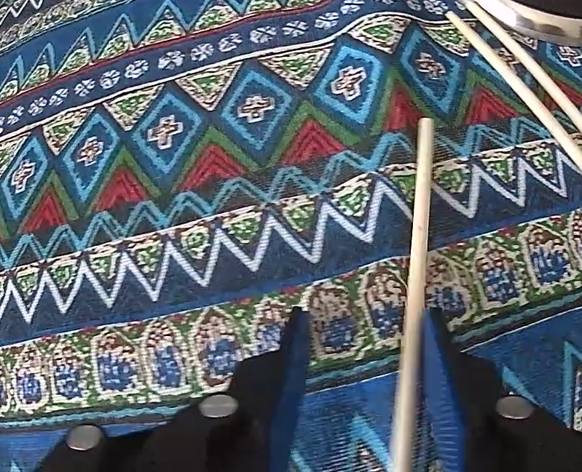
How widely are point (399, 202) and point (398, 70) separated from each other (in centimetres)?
5.6

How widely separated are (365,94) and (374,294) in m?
0.076

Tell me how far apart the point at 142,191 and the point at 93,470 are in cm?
11.3

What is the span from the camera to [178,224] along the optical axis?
151mm

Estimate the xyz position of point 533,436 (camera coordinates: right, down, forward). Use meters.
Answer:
(0.040, 0.036, 0.064)

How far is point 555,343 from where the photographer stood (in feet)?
0.383

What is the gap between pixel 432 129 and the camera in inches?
5.97

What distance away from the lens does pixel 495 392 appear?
80mm

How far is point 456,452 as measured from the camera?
7.1cm

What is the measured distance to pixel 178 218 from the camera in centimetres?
15.2

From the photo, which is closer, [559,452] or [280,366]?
[559,452]

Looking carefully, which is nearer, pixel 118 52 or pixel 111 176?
pixel 111 176

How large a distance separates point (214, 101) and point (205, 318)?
87 mm

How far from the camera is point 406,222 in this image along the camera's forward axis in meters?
0.139

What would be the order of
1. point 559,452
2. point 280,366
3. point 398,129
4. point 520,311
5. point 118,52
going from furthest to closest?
point 118,52 → point 398,129 → point 520,311 → point 280,366 → point 559,452

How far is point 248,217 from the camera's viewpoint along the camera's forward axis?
0.486ft

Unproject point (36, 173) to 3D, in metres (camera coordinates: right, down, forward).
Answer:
(-0.111, -0.025, 0.171)

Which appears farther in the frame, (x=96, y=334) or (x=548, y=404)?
(x=96, y=334)

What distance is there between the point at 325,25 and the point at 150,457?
0.582 ft

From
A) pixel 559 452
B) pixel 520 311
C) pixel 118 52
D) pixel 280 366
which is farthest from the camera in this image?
pixel 118 52

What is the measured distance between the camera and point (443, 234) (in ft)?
0.447

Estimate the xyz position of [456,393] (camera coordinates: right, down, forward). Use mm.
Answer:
(32, 32, 81)

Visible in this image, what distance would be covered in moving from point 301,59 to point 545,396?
0.155 metres
